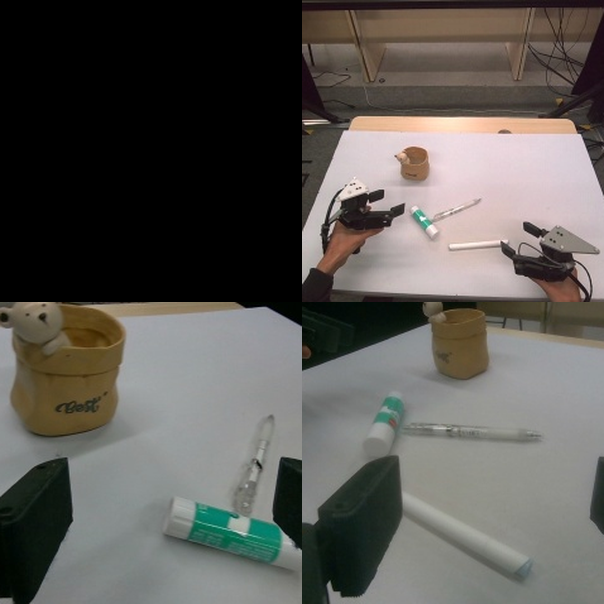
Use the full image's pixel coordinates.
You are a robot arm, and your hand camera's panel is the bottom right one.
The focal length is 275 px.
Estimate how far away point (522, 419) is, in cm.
29.9
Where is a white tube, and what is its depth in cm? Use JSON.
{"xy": [463, 535], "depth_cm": 18.4}
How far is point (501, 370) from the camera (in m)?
0.41
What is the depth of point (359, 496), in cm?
7.1
